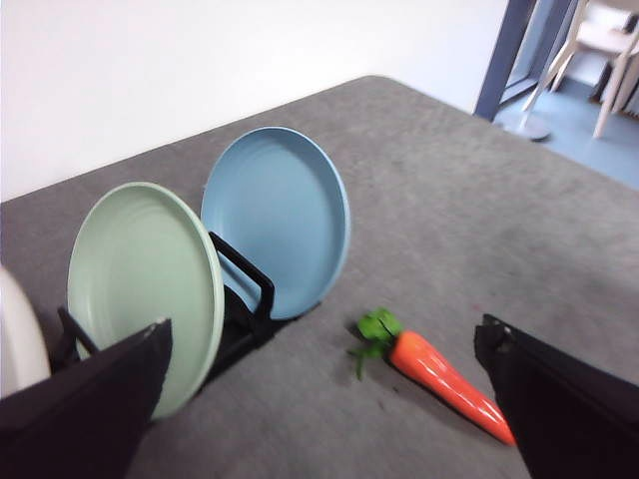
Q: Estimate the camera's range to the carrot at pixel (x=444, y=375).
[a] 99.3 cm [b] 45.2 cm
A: b
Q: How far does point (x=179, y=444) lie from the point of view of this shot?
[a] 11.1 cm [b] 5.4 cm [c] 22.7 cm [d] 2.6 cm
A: b
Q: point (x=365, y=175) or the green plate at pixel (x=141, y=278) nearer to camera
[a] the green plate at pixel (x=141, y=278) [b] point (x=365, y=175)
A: a
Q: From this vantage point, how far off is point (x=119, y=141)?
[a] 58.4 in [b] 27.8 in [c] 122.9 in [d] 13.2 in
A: b
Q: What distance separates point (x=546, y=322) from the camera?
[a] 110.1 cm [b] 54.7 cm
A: b
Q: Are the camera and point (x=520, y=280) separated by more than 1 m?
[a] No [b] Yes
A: a
